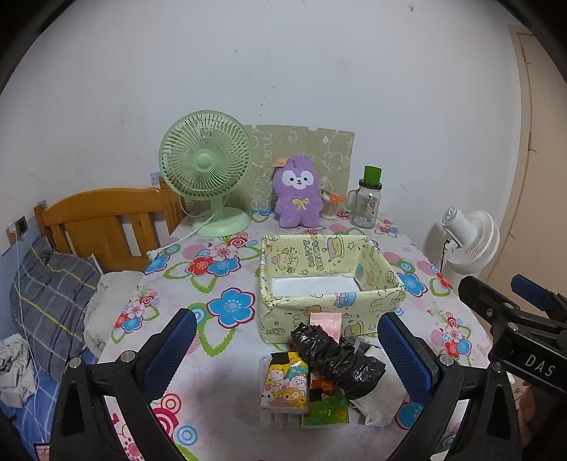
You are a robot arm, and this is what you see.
Prompt: If this photo were rotated a quarter turn clockwise, would the green desk fan end up below or above the purple plush toy?
Response: above

Prompt: To increase the gap between the green desk fan and the purple plush toy by moving only the green desk fan, do I sweep it right or left in the image?
Response: left

Prompt: A robot must accept the correct claim about distance to the camera. Which does it accept: the purple plush toy is nearer or the green desk fan is nearer?
Response: the green desk fan is nearer

